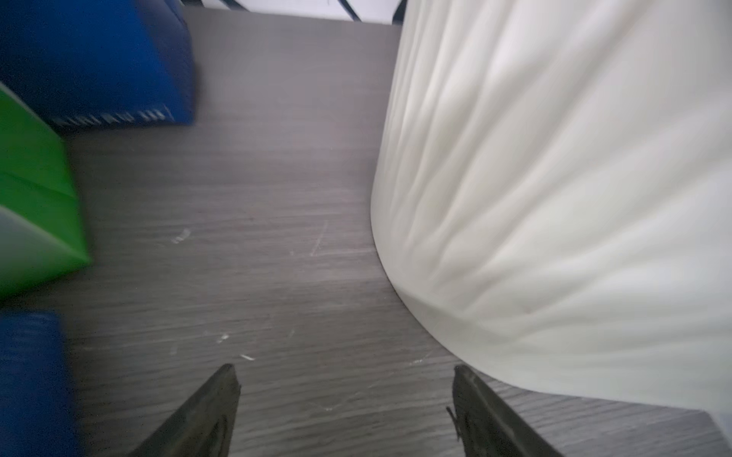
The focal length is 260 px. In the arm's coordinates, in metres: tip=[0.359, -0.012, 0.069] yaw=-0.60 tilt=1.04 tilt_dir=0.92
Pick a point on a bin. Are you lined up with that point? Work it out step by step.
Bin: at (554, 197)
Spot straight below the gripper: (345, 386)
Gap right in the picture ≈ 0.048 m
Gap up in the picture ≈ 0.036 m
Picture right, in the arm's axes = (cos(yaw), sin(yaw)) = (cos(-0.60), sin(-0.60)) = (0.825, -0.565)
Picture up, in the arm's axes = (-sin(yaw), cos(yaw)) = (0.565, 0.825)
Move = gap right · picture right + gap up · picture up = 0.048 · (0.825, -0.565) + 0.036 · (0.565, 0.825) = (0.060, 0.003) m
Target = tip + move = (0.359, -0.012) + (0.060, 0.003) = (0.419, -0.009) m
Length of the move = √(0.060² + 0.003²) = 0.060 m
Lined up (within 0.02 m)? 0.060 ≥ 0.02, so no
